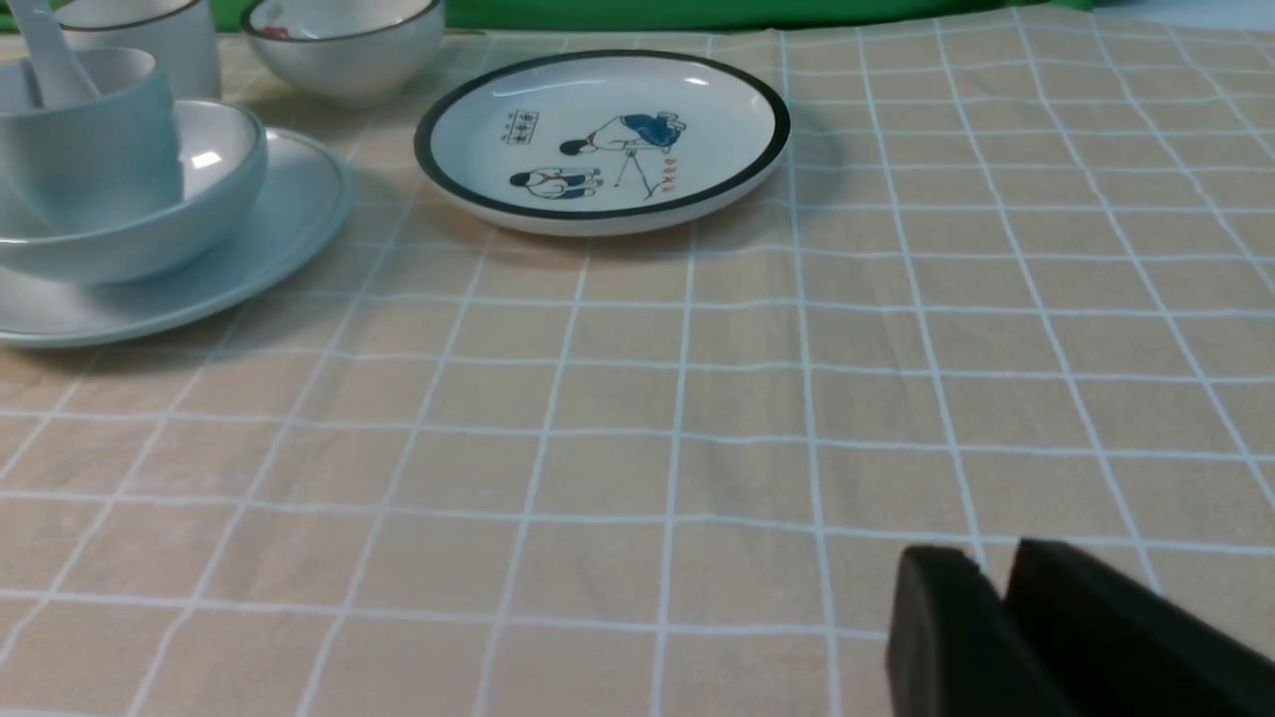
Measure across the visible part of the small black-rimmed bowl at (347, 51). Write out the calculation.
True span ≈ 9.4 cm
Opposite edges: (256, 53), (435, 53)
Span in the image = 435 - 256 = 179 px
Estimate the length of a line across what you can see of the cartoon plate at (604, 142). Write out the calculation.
True span ≈ 18.4 cm
Opposite edges: (415, 143), (786, 143)
Span in the image = 786 - 415 = 371 px
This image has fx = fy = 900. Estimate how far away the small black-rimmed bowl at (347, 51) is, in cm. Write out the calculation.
Distance from the camera = focal length × true span / span in the image = 900 × 9.4 / 179 = 47.3 cm
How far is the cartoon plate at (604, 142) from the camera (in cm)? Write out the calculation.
Distance from the camera = focal length × true span / span in the image = 900 × 18.4 / 371 = 44.6 cm
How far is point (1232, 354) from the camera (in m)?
0.350
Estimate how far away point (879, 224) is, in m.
0.427
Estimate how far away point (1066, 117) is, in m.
0.500
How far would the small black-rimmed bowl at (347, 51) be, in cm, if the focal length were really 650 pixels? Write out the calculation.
Distance from the camera = focal length × true span / span in the image = 650 × 9.4 / 179 = 34.1 cm
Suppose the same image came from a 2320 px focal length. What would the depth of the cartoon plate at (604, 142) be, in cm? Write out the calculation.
Distance from the camera = focal length × true span / span in the image = 2320 × 18.4 / 371 = 115.1 cm
